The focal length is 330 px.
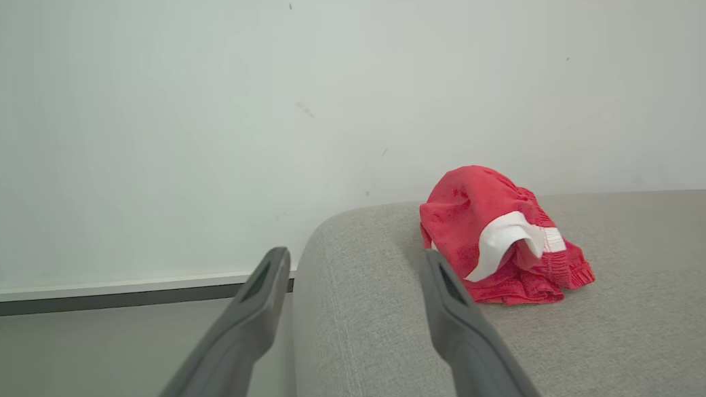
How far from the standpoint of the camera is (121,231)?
666 millimetres

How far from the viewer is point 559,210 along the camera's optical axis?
0.432m

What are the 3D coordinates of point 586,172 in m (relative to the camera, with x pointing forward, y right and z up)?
(0.815, 0.581, 0.066)

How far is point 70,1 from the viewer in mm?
511

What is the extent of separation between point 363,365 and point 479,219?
0.145m

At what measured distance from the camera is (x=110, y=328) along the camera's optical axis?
67.5 cm

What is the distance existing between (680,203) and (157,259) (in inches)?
36.81

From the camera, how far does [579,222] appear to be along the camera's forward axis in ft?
1.301

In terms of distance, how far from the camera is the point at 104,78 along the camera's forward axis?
1.837ft

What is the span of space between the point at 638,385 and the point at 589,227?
0.226 m

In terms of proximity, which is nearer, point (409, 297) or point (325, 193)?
point (409, 297)

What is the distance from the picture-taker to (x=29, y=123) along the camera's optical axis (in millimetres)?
562

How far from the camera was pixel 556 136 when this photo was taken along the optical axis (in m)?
0.756

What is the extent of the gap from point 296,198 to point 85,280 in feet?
1.613

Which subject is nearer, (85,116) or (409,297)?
(409,297)

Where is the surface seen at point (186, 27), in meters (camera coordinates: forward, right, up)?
(0.556, -0.267, 0.273)

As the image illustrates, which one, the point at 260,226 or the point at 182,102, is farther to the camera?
the point at 260,226

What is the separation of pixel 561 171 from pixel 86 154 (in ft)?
3.310

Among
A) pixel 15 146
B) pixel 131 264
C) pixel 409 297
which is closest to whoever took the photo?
pixel 409 297

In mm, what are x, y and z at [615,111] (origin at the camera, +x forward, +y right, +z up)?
(756, 602, 201)

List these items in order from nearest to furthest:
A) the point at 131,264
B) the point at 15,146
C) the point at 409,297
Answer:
the point at 409,297
the point at 15,146
the point at 131,264

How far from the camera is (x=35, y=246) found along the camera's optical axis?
2.109ft

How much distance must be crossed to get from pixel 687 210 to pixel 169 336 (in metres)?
0.917
